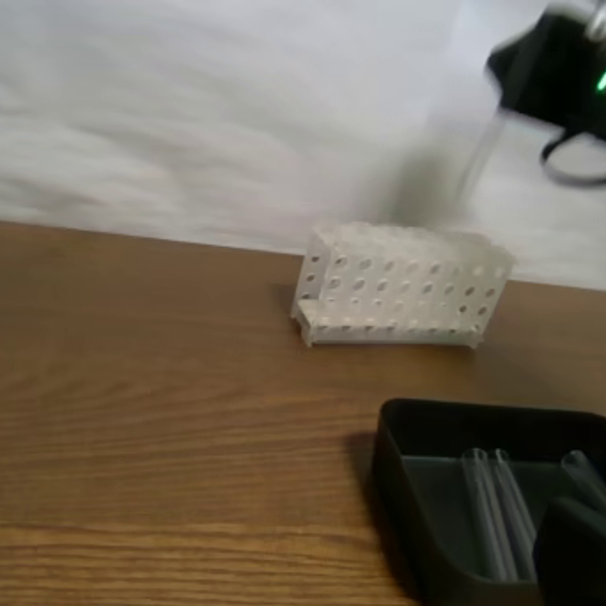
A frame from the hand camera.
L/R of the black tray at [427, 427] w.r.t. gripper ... right
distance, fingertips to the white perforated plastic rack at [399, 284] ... 42.1 centimeters
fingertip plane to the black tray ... 24.4 centimeters
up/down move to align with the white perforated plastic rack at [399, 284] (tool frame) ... 11.9 centimeters down
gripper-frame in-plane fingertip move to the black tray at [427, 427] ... 10.1 centimeters right, 15.9 centimeters down
